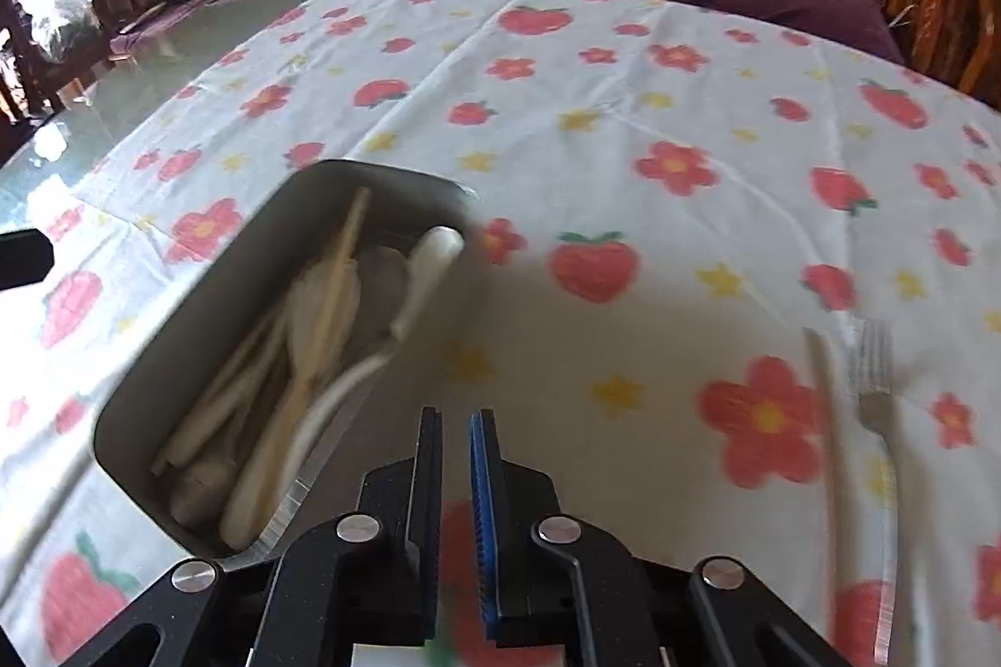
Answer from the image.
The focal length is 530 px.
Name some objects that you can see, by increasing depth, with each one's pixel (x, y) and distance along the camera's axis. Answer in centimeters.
1. gray utensil tray: [377, 426], 21.1 cm
2. wooden chopstick: [303, 383], 25.9 cm
3. white spoon: [429, 261], 27.1 cm

